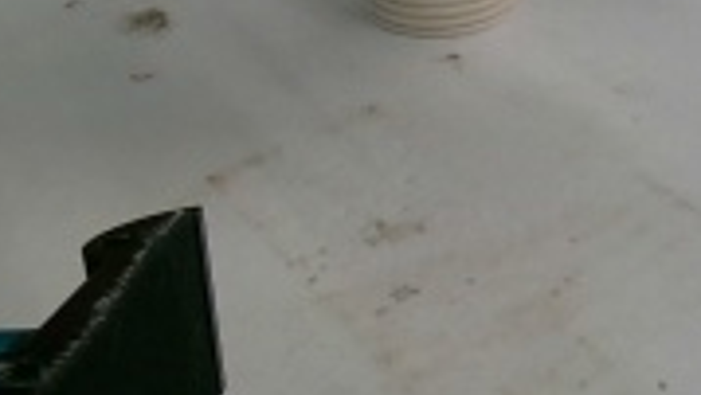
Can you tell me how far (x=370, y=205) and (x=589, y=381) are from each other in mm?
107

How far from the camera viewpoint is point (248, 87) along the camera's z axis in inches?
14.76

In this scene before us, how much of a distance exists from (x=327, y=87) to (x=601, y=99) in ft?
0.370

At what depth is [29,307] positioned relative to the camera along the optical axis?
0.283 m

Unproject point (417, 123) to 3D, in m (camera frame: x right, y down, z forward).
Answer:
(0.027, -0.028, 0.337)

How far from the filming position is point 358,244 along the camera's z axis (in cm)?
28.4

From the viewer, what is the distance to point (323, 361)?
0.806ft

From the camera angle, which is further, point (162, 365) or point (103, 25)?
point (103, 25)

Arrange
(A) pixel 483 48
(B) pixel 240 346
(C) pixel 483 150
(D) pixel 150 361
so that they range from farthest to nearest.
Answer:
(A) pixel 483 48 → (C) pixel 483 150 → (B) pixel 240 346 → (D) pixel 150 361

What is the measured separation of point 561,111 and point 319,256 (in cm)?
11.7

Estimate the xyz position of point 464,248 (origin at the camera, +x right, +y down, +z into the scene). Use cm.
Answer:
(3.7, 1.7, 27.6)

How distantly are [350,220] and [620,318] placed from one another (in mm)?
99

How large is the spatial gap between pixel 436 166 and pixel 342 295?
0.072 meters

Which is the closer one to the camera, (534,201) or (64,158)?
(534,201)

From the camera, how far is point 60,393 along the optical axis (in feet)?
0.246

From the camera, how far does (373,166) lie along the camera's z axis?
31.9cm

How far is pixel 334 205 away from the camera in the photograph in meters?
0.304

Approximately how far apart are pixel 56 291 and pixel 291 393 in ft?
0.314

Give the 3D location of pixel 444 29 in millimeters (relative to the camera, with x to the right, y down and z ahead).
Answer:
(43, -74, 387)

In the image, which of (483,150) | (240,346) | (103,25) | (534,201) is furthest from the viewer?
(103,25)

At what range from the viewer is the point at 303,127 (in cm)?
34.6

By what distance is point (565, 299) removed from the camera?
0.824 ft

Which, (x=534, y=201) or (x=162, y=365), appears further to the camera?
(x=534, y=201)
